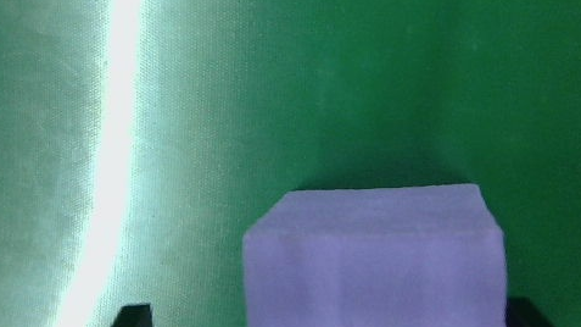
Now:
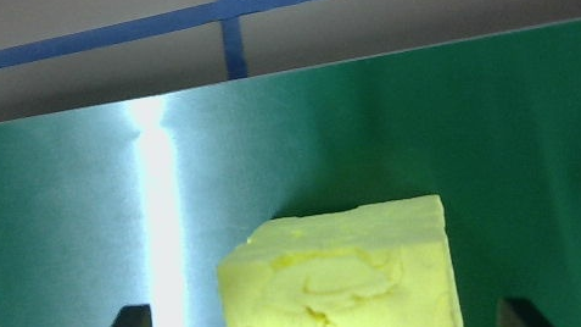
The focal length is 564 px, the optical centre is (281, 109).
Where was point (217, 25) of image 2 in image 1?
out of view
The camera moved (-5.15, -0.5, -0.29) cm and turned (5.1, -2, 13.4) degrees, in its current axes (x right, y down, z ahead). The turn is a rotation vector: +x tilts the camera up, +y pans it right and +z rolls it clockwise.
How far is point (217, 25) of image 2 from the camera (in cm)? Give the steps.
Same point in image 1: out of view, so can't triangulate
Depth by eye ≈ 28.1 cm
